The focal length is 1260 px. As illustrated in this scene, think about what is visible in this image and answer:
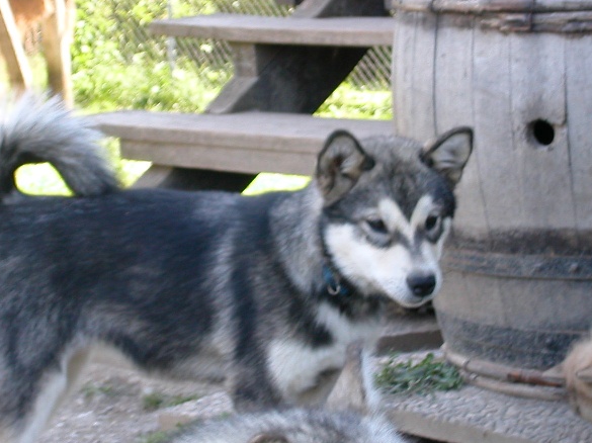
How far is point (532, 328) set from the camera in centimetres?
443

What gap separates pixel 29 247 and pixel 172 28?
2740 mm

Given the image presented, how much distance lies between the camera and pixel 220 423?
2416mm

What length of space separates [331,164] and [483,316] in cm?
87

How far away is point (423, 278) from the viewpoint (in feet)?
13.1

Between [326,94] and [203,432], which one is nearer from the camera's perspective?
[203,432]

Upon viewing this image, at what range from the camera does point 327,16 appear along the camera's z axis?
6.96 meters

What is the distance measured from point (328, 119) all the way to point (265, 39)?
580mm

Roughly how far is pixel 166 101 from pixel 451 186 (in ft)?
28.2

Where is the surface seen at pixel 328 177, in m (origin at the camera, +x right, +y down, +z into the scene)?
(0.11, -0.14, 4.16)

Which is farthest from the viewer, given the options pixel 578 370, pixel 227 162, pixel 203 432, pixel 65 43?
pixel 65 43

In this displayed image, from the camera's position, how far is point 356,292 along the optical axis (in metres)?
4.23

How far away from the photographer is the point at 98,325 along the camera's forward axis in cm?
445

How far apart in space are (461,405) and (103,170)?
1535mm

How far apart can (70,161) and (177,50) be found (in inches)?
387

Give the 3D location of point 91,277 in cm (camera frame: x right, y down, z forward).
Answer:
(-72, 20, 442)

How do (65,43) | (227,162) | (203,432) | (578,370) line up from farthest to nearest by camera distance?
(65,43) > (227,162) > (578,370) > (203,432)

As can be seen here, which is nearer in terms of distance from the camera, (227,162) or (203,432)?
(203,432)

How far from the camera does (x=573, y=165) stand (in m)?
4.12

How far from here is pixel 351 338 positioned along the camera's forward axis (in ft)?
13.8

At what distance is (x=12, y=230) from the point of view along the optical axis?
4.44 m

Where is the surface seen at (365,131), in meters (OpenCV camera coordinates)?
(0.34, -0.43, 6.12)

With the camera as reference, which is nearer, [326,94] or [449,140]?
[449,140]
